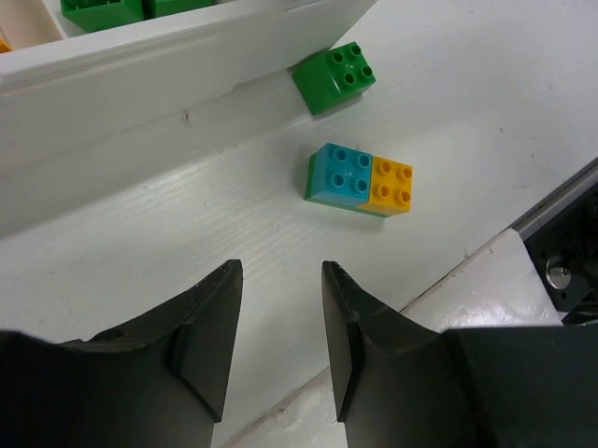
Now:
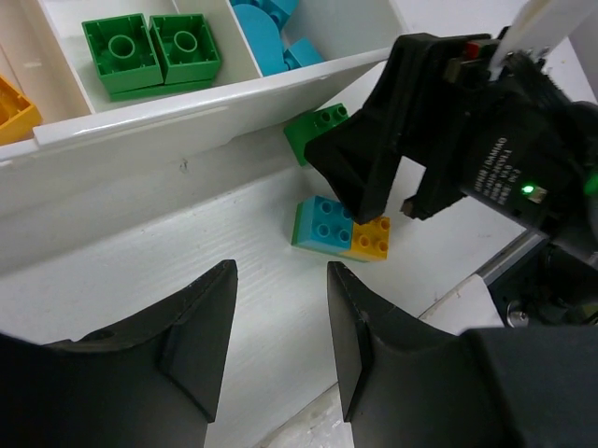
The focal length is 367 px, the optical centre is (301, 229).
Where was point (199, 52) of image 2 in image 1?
out of view
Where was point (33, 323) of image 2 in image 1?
[39, 284]
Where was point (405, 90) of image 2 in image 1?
moved
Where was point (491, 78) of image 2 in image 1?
out of view
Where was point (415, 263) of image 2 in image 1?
[441, 217]
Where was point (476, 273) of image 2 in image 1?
[511, 227]
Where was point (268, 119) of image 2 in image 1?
[272, 60]
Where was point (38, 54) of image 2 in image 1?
[20, 0]
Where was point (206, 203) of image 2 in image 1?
[211, 156]
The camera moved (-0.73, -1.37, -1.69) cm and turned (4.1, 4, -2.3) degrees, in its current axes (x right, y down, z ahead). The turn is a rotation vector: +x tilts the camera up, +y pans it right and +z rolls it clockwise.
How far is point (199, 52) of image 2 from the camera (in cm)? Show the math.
In image 1: out of view, so can't triangulate
Depth ≈ 22.2 cm
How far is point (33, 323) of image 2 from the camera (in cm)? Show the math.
In image 1: (39, 284)
Lens distortion: small
Corrected for the turn = (39, 284) rotated by (-4.1, -4, 2.3) degrees = (-8, 303)
Shift in x = -8 − 33 = -41 px
Pixels from centre = -8 − 301 = -309 px
Depth = (focal length × move right − pixels from centre × move ahead) ÷ shift = (367 × (-0.73) − (-309) × (-1.69)) ÷ (-41) = (-267.91 − 522.21) ÷ (-41) = -790.12 ÷ (-41) = 19.3 cm
